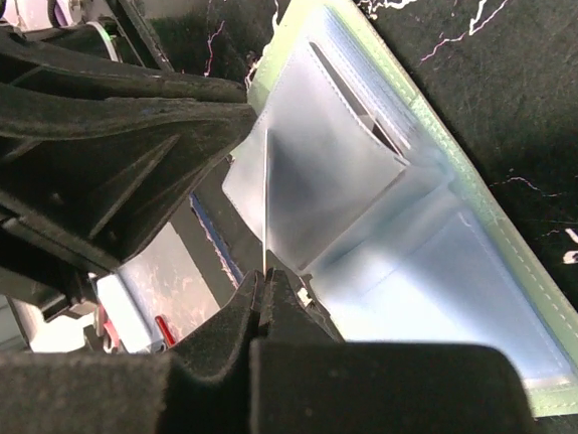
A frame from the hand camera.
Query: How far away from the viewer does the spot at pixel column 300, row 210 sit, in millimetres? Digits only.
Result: 178
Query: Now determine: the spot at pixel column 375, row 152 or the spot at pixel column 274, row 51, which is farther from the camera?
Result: spot at pixel column 274, row 51
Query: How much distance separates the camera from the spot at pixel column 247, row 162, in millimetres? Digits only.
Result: 196
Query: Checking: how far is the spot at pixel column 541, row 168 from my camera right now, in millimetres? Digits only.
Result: 114
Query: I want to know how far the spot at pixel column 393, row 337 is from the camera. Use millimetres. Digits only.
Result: 173
